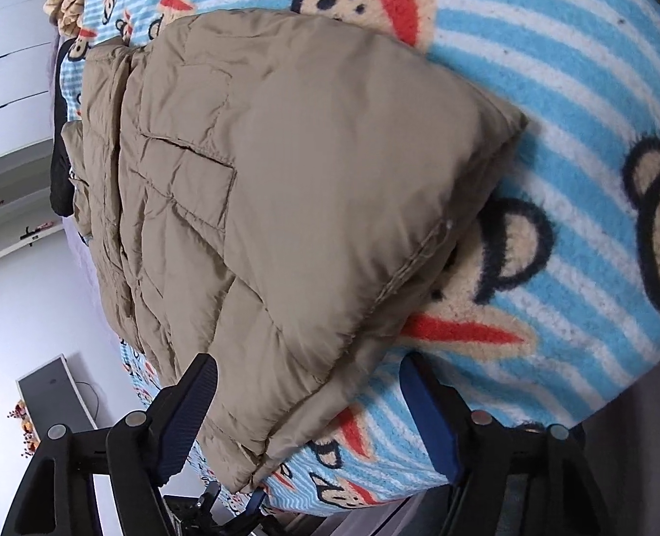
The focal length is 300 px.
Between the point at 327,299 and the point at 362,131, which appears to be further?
the point at 327,299

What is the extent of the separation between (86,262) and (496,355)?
125.5cm

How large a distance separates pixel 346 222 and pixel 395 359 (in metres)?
0.074

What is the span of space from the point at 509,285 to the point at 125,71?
0.354 metres

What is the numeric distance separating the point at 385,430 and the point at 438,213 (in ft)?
0.428

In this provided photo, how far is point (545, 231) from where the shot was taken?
0.239 feet

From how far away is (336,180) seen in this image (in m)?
0.088

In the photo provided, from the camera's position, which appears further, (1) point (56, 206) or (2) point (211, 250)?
(1) point (56, 206)

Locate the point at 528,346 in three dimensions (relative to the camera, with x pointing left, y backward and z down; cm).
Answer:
(-7.3, -8.9, 2.7)

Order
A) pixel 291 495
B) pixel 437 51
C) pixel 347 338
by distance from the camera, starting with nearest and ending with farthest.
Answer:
pixel 437 51, pixel 347 338, pixel 291 495

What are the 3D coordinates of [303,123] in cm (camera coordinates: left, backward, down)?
(0.8, -9.1, -4.7)

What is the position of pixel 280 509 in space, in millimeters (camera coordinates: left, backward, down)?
(67, -338, 359)

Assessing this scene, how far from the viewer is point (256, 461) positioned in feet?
0.794

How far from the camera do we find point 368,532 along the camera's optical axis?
67.5cm

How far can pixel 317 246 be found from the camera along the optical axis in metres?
0.100

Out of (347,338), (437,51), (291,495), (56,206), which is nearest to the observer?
(437,51)

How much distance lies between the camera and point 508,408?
0.337ft

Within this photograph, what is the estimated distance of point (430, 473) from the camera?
0.448 ft

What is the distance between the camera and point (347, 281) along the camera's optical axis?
9.4 centimetres

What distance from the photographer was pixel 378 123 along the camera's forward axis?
0.244 ft

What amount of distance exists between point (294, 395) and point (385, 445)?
0.063 meters

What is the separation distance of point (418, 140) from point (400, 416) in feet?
0.428

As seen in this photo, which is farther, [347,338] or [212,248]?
[212,248]
